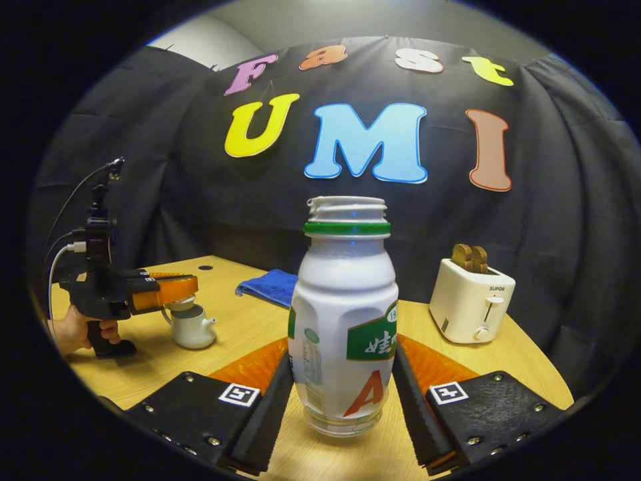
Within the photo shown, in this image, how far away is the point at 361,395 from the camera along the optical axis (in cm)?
8.6

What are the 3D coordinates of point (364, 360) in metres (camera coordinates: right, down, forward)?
(0.019, 0.063, 0.082)

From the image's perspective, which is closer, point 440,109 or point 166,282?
point 166,282

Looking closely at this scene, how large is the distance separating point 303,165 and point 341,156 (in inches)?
4.87

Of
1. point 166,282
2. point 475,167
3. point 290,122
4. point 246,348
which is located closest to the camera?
point 166,282

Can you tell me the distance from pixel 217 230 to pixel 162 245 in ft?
1.521

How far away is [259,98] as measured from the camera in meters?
0.676

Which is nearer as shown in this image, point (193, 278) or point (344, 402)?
point (344, 402)

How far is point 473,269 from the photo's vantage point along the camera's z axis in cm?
36.5

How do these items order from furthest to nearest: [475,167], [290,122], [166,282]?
[290,122]
[475,167]
[166,282]

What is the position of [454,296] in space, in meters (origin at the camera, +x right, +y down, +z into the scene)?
(0.260, 0.126, 0.343)

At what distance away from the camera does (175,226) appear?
3.004ft

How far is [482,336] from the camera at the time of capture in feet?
0.914

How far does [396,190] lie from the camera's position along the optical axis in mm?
540

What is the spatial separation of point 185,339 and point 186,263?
23.18 inches

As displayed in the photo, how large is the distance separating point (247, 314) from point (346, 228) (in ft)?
1.445

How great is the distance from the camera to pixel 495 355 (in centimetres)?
24.7

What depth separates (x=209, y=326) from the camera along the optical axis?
28.2 cm

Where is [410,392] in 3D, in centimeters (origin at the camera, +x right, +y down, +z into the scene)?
(3.9, 8.0, 6.7)

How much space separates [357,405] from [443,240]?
1.795ft

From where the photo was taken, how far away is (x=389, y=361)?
0.090 metres

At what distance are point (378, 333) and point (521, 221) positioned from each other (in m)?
0.668
